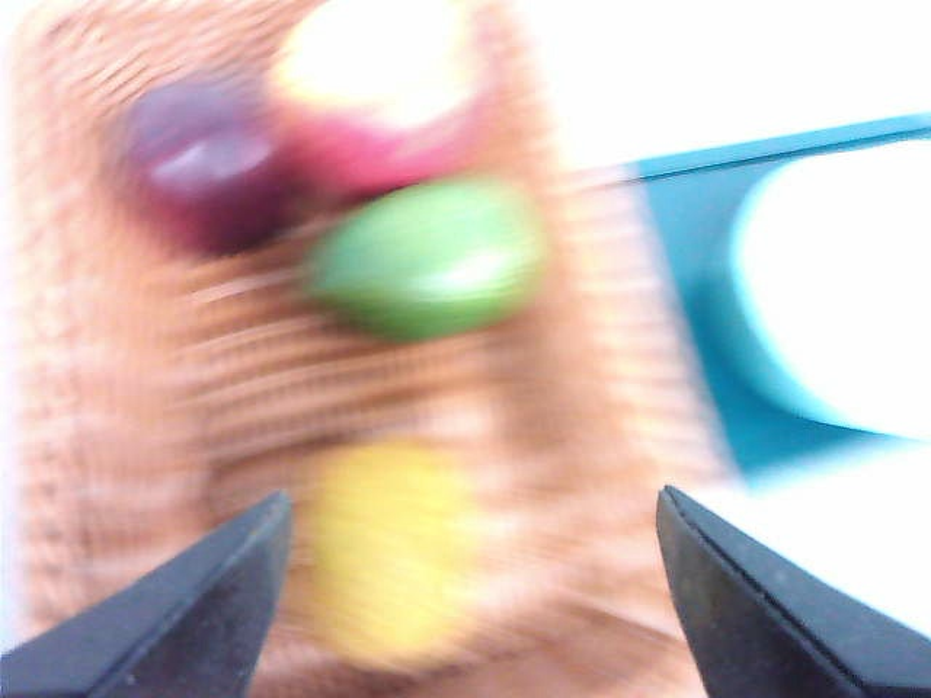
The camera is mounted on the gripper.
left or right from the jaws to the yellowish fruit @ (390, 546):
Left.
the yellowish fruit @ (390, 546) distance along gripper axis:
2.6 inches.
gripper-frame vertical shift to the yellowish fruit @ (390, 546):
2.3 inches down.
